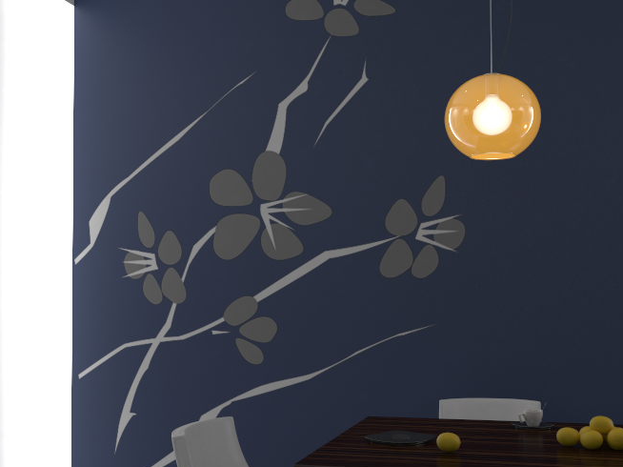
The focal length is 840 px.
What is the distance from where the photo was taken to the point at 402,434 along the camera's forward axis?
3.25m

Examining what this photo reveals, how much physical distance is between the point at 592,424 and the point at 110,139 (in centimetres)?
354

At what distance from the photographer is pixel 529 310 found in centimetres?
458

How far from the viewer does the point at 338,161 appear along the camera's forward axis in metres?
4.94

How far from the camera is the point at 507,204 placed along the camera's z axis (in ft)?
15.3

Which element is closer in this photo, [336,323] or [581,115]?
[581,115]

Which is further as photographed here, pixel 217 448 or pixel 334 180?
pixel 334 180

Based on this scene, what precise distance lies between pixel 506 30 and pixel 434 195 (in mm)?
996

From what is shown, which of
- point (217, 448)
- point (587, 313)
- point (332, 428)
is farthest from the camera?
point (332, 428)

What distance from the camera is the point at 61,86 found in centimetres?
585

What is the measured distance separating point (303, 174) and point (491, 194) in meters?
1.10

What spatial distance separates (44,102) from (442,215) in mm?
2788

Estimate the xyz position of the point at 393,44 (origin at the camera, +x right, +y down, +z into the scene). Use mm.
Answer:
(476, -1090, 4901)

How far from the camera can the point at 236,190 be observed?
5115 millimetres

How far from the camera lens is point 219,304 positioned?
5097 millimetres

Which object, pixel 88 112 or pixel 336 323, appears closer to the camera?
pixel 336 323

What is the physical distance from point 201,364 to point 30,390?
1.20m

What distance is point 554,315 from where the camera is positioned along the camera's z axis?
14.9 feet

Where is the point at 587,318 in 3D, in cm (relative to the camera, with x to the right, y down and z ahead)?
(148, 46, 449)

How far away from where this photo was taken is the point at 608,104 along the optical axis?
4.54 m

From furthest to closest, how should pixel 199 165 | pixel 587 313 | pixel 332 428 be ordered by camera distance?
pixel 199 165 > pixel 332 428 > pixel 587 313

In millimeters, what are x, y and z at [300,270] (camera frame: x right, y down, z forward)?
(-64, 216, 4968)

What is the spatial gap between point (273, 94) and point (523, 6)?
1516 mm
